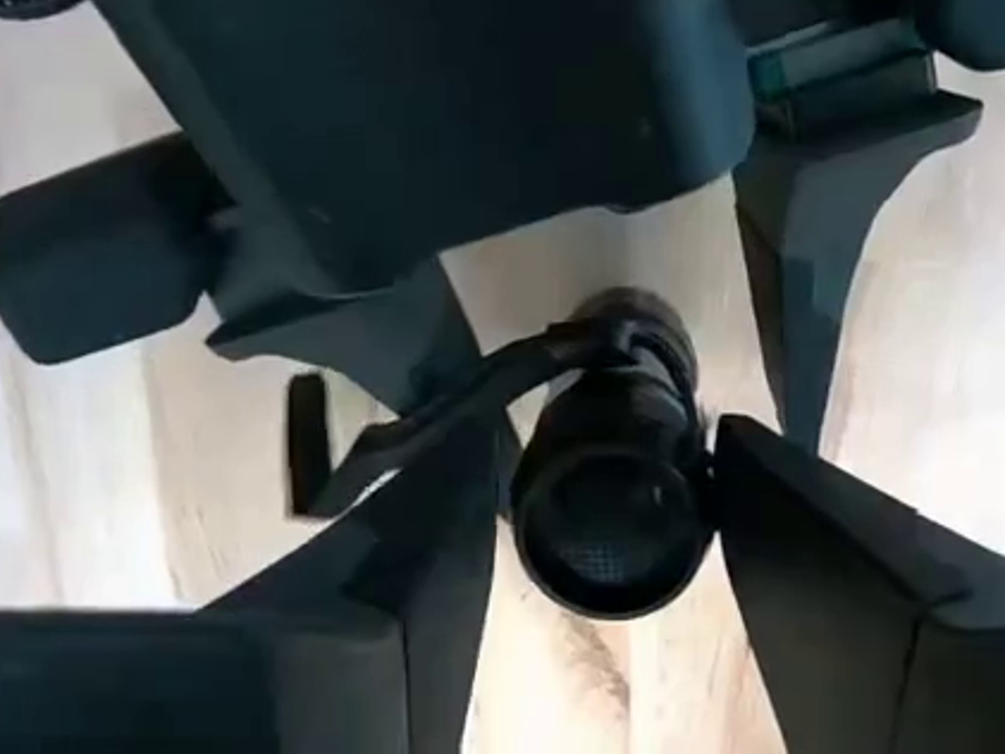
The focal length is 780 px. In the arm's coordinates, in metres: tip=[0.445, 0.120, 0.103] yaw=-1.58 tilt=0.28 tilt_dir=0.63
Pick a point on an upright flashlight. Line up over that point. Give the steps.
Upright flashlight: pixel (609, 476)
Where the gripper would land: (628, 458)
Error right in the picture ≈ -0.002 m
Error up in the picture ≈ 0.002 m
Picture right, in the arm's axes = (cos(yaw), sin(yaw)) = (cos(-1.58), sin(-1.58)) = (-0.009, -1.000)
Picture up, in the arm's axes = (-sin(yaw), cos(yaw)) = (1.000, -0.009)
Move = error right × picture right + error up × picture up = -0.002 × (-0.009, -1.000) + 0.002 × (1.000, -0.009) = (0.002, 0.002) m
New position = tip + move = (0.445, 0.120) + (0.002, 0.002) = (0.447, 0.122) m
Length of the move = √(0.002² + 0.002²) = 0.003 m
Lined up before moving (within 0.02 m)? 0.003 < 0.02, so yes
